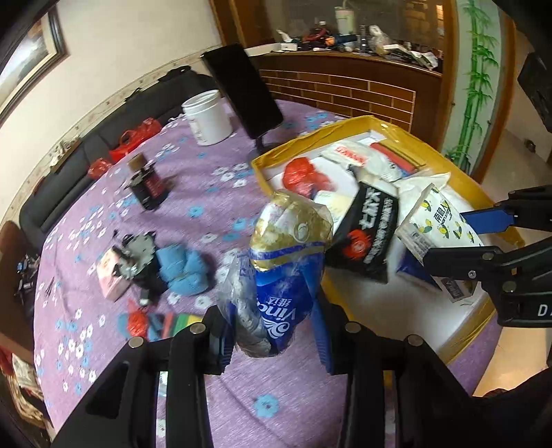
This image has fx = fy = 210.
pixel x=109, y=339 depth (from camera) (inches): 7.7
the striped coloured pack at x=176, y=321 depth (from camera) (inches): 7.3
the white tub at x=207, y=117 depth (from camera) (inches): 14.6
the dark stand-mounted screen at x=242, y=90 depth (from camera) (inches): 10.1
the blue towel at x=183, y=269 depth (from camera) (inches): 8.1
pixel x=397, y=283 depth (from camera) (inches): 7.2
